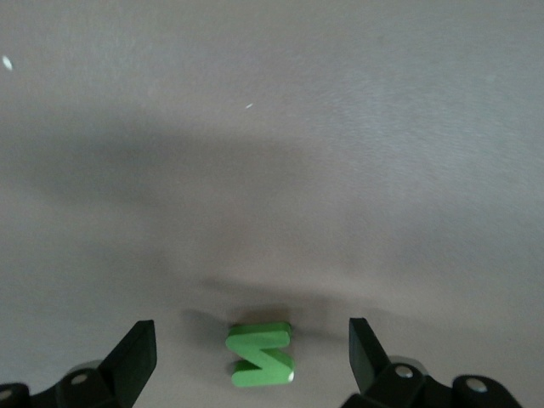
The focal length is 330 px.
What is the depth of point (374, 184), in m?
0.152
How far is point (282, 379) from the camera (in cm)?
16.2
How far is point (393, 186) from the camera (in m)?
0.152
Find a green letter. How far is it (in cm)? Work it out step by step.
Pixel: (261, 354)
Edges: (257, 323), (262, 385)
Span in the image = √((262 − 257)² + (385 − 323)²) = 62 px
Real span ≈ 3.1 cm
Distance from the camera = focal length × real span ÷ span in the image = 330 × 3.1 ÷ 62 = 16.5 cm
